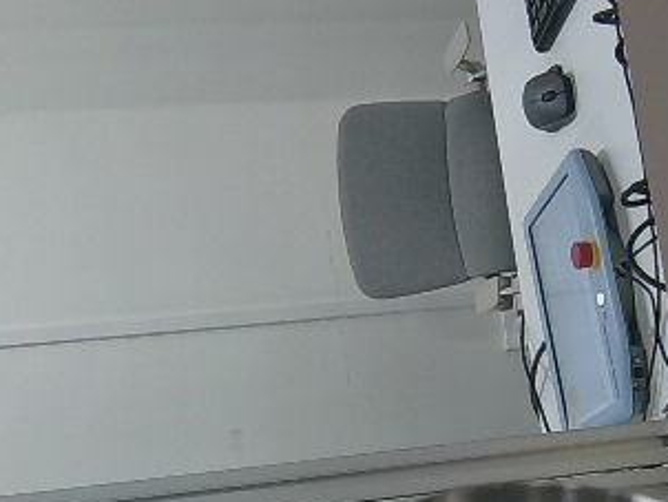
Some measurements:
i need the depth for the surface at (x=244, y=350)
A. 4.63 m
B. 8.12 m
C. 1.51 m
D. 2.65 m
-> D
Guess how far the surface at (x=445, y=191) is from the lens.
A. 2.32 m
B. 4.14 m
C. 7.38 m
D. 1.30 m
-> A
How far is it from the surface at (x=288, y=385) over to the surface at (x=138, y=326)?
A. 0.40 m
B. 1.31 m
C. 0.72 m
-> A
Depth to the surface at (x=288, y=385), please.
A. 1.65 m
B. 2.63 m
-> B
what depth is the surface at (x=279, y=138) at
A. 1.60 m
B. 2.79 m
-> B
